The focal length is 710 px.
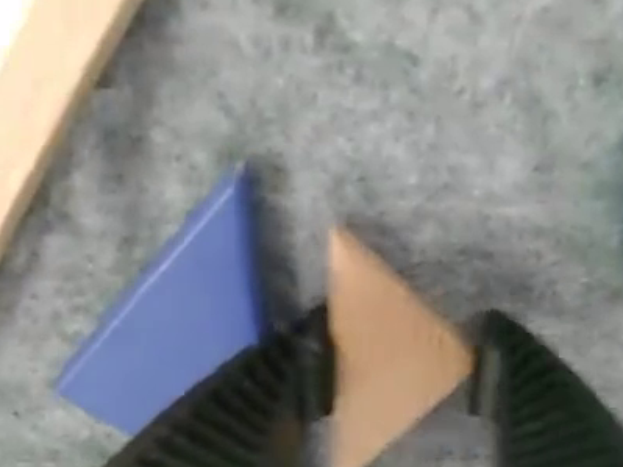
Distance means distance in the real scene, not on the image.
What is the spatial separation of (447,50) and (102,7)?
0.047 m

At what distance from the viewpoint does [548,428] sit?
0.093m

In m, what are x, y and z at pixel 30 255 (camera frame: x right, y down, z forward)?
(-0.044, 0.003, 0.118)

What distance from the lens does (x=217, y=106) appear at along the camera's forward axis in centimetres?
10.7

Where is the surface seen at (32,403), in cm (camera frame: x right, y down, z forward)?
(-4.8, 3.0, 13.0)

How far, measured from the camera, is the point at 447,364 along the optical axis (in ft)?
0.366

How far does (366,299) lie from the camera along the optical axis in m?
0.110

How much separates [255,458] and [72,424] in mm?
53

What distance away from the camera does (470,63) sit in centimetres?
10.3

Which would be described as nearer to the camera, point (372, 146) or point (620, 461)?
point (620, 461)

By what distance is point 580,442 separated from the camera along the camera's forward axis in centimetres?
9.0

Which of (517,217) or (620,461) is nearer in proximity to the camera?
(620,461)

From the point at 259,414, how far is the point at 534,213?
0.174ft

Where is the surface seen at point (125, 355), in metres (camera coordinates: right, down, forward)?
(-0.030, 0.020, 0.119)

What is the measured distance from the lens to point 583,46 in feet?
0.331

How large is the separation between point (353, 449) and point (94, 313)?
4.9cm

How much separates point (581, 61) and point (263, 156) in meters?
0.050

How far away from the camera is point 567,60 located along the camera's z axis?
0.334 feet

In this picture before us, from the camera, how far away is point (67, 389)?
0.122 metres

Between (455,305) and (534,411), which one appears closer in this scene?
(534,411)

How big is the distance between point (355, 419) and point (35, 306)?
2.19 inches
